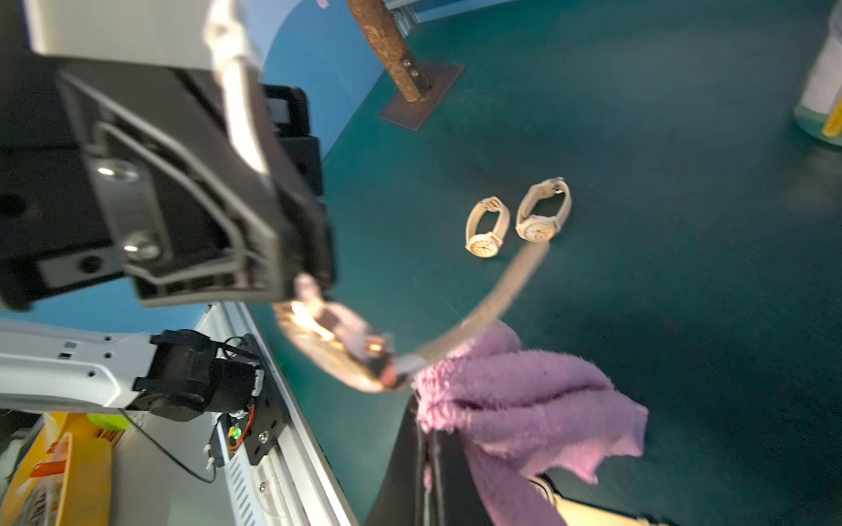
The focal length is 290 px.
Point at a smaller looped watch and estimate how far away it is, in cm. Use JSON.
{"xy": [483, 245], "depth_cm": 32.8}
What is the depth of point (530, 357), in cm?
9.2
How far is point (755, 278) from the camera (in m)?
0.218
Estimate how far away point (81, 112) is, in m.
0.075
